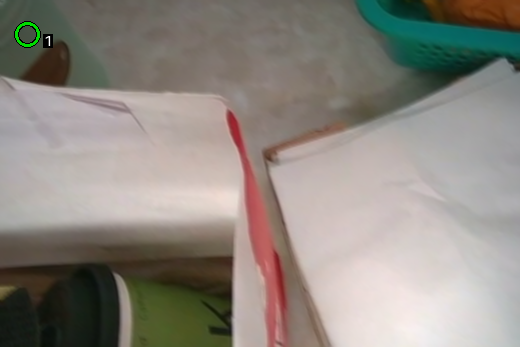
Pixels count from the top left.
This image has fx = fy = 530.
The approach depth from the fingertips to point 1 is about 24.5 centimetres.
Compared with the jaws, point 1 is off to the left.
